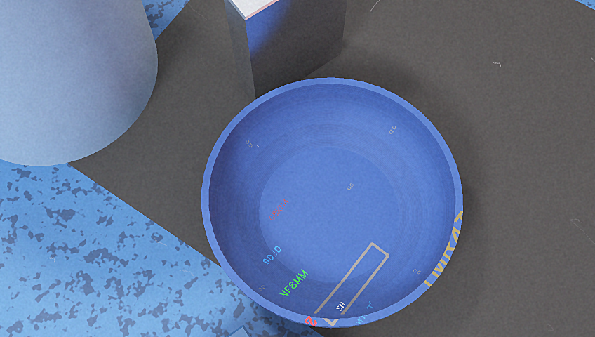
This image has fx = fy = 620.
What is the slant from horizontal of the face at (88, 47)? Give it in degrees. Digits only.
89
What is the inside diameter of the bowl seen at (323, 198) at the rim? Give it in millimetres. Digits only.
108
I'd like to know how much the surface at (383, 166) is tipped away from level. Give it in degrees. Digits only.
28
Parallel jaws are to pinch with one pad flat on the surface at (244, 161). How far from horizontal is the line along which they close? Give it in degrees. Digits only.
46
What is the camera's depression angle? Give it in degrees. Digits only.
69
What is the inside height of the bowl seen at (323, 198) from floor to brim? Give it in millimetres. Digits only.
29
